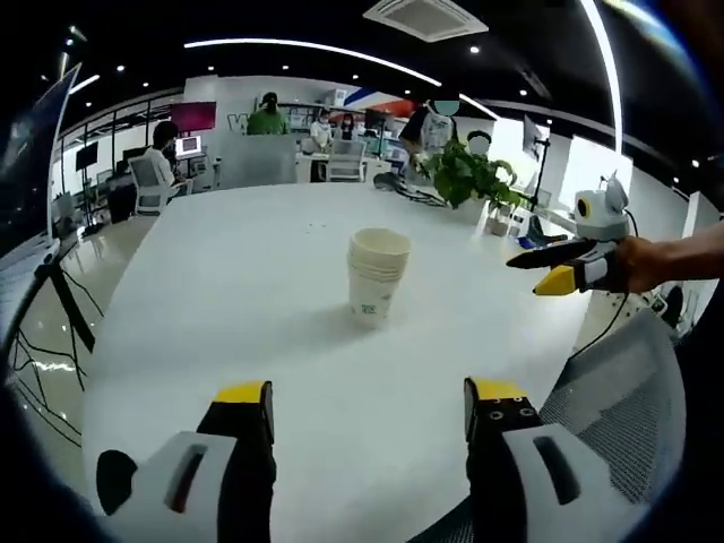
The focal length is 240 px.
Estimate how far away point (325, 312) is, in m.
0.332
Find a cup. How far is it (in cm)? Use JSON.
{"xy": [378, 253], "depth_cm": 25.0}
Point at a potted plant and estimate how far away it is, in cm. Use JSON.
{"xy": [464, 175], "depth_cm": 72.3}
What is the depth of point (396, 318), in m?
0.340
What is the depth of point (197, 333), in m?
0.250
